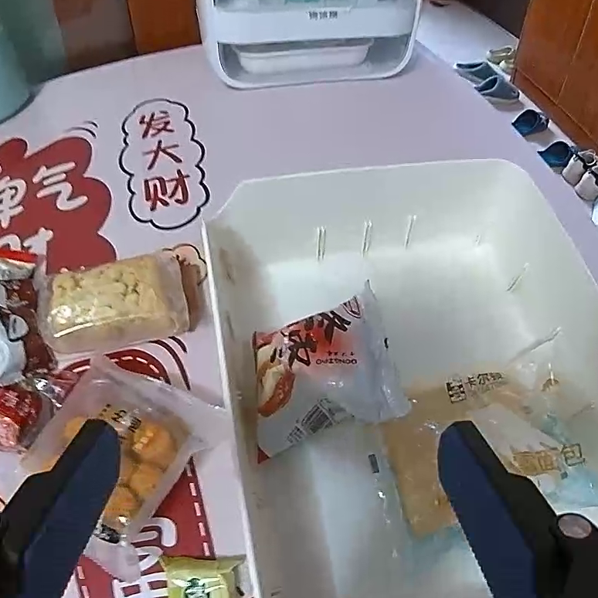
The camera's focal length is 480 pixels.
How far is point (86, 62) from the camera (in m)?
0.629
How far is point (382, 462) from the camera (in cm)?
28.7
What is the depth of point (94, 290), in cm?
31.6
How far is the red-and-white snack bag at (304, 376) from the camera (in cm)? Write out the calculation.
Actual span ≈ 7.9 cm
Opposite edges: (257, 392), (387, 349)
Span in pixels = √((387 − 257)² + (392 − 349)²) = 137 px
Depth = focal length × actual span / span in pixels = 480 × 7.9 / 137 = 27.7 cm
